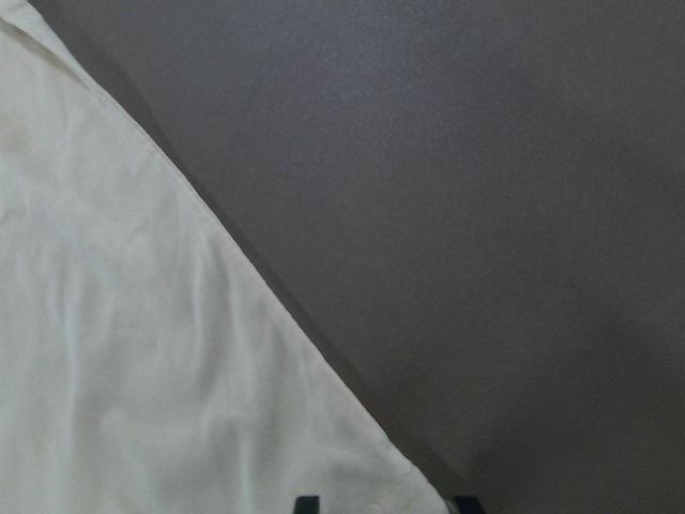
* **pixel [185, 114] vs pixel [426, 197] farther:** pixel [185, 114]
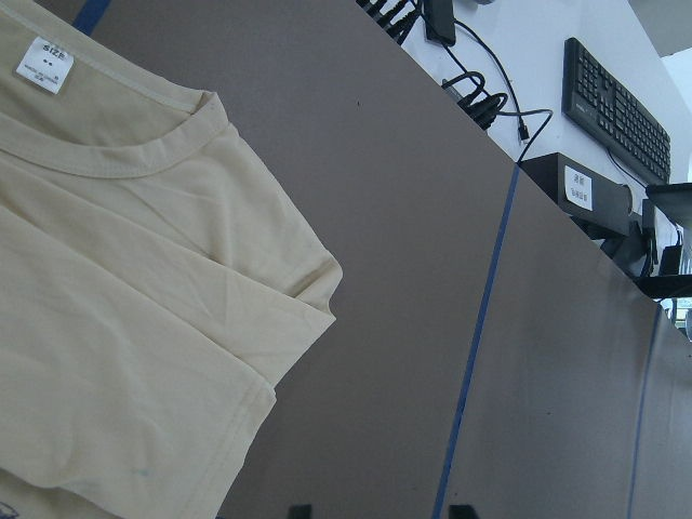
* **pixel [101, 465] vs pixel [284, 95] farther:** pixel [284, 95]
